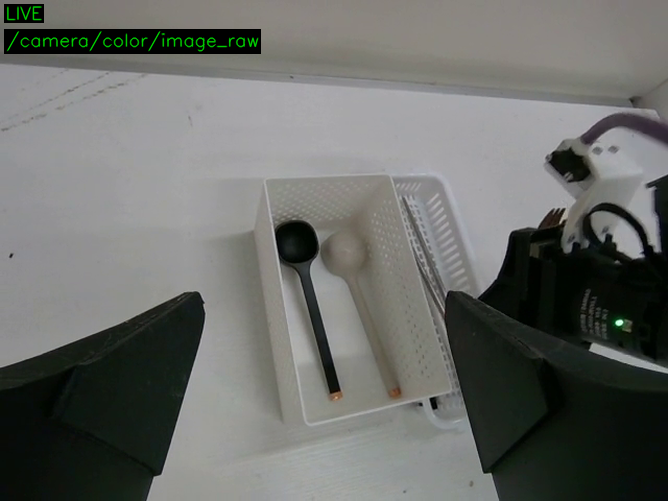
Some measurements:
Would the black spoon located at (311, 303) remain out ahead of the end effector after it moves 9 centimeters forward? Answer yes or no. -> yes
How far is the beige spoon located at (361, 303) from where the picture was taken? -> The beige spoon located at (361, 303) sits about 42.7 centimeters away.
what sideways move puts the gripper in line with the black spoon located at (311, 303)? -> 1.8 centimeters left.
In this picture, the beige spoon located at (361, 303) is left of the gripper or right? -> Right, I think.
